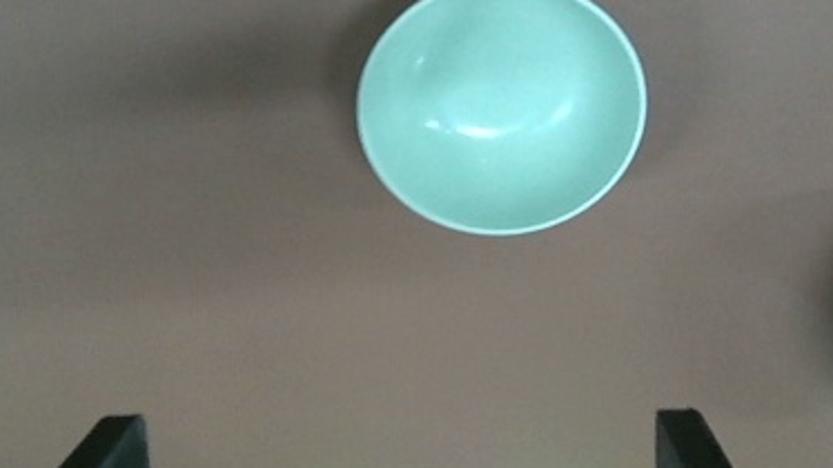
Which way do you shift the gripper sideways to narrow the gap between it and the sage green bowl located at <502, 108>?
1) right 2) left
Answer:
1)
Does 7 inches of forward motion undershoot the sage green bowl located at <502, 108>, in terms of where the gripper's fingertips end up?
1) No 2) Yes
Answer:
2)
